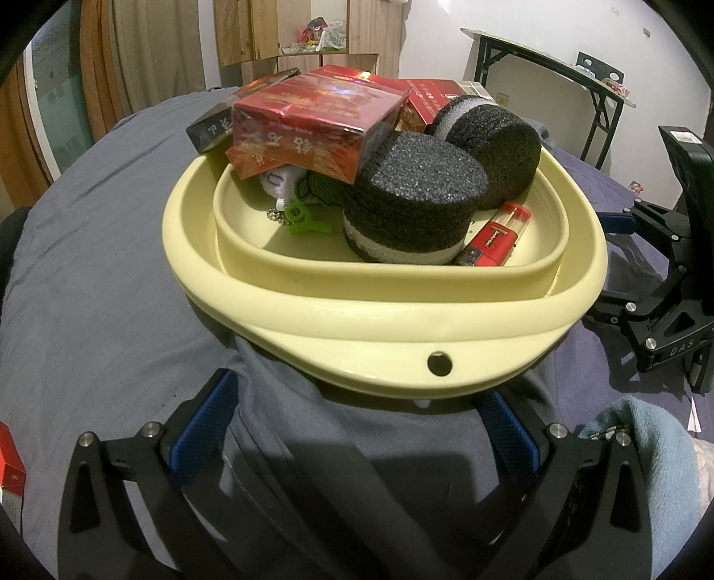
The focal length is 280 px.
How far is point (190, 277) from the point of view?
0.09m

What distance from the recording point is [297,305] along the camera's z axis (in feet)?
0.26

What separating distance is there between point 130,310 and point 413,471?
172mm

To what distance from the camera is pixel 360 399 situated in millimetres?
102

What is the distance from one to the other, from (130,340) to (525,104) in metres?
2.33

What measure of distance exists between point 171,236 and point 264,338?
67 mm

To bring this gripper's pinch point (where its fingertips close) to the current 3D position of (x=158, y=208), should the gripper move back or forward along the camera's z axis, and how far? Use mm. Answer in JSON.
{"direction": "forward", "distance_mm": 42}

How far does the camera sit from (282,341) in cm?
7.7

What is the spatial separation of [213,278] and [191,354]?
5.4cm

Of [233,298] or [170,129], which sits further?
[170,129]

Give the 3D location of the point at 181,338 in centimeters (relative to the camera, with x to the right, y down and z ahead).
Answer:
(-8.8, 2.4, 11.6)

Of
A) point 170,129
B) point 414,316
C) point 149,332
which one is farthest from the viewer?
point 170,129

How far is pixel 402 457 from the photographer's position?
9.0 cm

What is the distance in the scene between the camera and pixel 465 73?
135.9 centimetres

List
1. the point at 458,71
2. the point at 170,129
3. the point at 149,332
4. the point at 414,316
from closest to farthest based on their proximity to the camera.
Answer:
the point at 414,316, the point at 149,332, the point at 170,129, the point at 458,71

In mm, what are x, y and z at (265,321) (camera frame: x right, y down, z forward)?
(-27, 9, 79)

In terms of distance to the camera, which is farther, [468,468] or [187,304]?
[187,304]

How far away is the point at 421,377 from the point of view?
0.07m

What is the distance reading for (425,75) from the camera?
1.49m

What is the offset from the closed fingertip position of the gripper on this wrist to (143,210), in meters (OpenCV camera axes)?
(-0.180, -0.104, 0.040)

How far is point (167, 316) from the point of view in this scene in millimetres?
122

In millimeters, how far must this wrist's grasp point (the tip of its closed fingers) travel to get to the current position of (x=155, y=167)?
287

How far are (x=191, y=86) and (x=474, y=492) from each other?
2.23 metres

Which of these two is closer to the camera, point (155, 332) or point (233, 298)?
point (233, 298)

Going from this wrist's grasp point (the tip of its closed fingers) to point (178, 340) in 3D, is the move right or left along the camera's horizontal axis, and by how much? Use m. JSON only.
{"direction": "left", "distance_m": 0.090}

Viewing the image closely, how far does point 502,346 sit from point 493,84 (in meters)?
2.22

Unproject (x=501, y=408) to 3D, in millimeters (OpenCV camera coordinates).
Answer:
(53, 42, 80)
